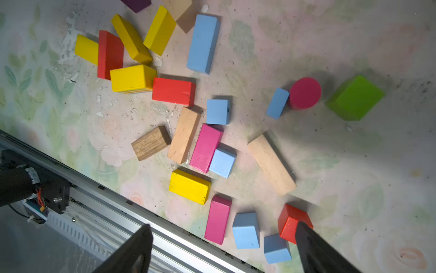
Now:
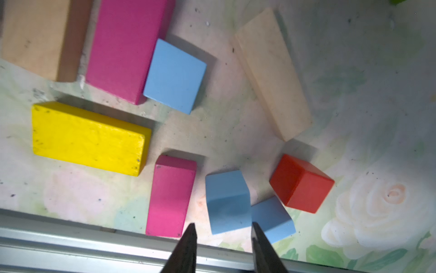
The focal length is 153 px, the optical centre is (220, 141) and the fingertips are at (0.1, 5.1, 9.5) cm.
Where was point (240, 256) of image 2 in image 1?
out of view
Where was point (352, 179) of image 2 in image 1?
[351, 232]
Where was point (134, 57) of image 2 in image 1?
[206, 155]
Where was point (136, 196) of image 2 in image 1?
[201, 215]
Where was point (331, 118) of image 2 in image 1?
[317, 183]
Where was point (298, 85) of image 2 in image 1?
[282, 166]
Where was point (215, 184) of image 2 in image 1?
[240, 219]
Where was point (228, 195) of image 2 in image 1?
[246, 226]
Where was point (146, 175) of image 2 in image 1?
[207, 205]
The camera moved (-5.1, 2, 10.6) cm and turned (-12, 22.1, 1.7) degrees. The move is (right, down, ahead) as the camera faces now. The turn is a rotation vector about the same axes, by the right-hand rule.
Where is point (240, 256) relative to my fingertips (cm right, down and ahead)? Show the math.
In image 1: out of view, so can't triangulate
Estimated depth ≈ 16.4 cm
Right of the camera ≈ 2.2 cm
Down from the camera ≈ 11.5 cm
Offset = (right, down, depth) − fingertips = (2.2, 11.5, 16.4) − (0.1, 5.1, 9.5) = (2.1, 6.4, 6.9) cm
Between the fingers? no
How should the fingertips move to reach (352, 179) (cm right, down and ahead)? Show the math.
In image 1: (351, 232)
Lens distortion: small
With the camera's turn undone = (351, 232) rotated by (12, -22.1, -1.7) degrees = (267, 178)
Parallax in x = 267 − 352 = -85 px
Pixels from centre = 267 − 220 = 47 px
Depth = (focal length × move right − pixels from centre × move ahead) ÷ parallax = (153 × (-5.1) − 47 × 10.6) ÷ (-85) = (-780.3 − 498.2) ÷ (-85) = -1278.5 ÷ (-85) = 15.0 cm
Right of the camera ≈ 13.0 cm
Down from the camera ≈ 3.5 cm
Offset = (right, down, depth) − fingertips = (13.0, 3.5, 15.0) − (0.1, 5.1, 9.5) = (12.9, -1.6, 5.5) cm
Between the fingers? no
